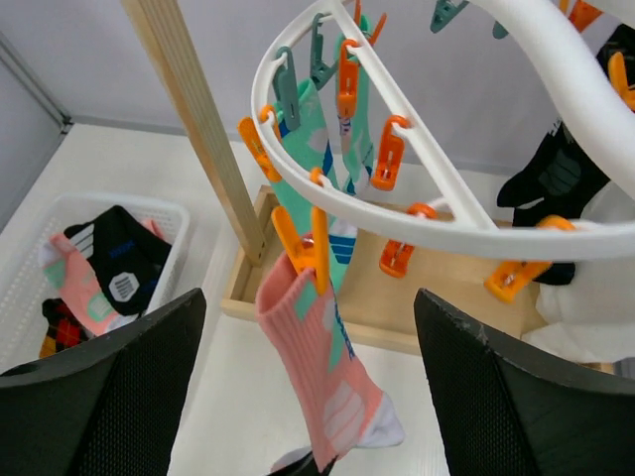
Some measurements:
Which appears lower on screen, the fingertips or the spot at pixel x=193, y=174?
The fingertips are lower in the picture.
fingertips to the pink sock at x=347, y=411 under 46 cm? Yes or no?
yes
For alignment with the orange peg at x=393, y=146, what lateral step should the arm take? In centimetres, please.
4.8 cm right or so.
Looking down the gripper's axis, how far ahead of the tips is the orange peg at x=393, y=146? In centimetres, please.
10.8 cm in the pointing direction.
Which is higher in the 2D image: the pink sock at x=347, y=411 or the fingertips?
In the 2D image, the fingertips appear higher than the pink sock at x=347, y=411.
